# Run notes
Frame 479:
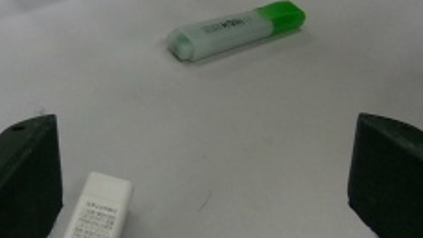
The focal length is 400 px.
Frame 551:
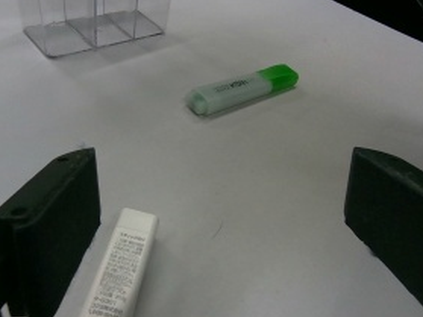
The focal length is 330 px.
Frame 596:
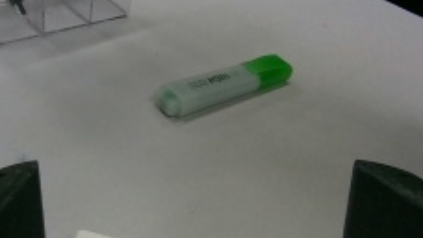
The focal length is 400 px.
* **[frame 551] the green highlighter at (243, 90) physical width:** 0.02 metres
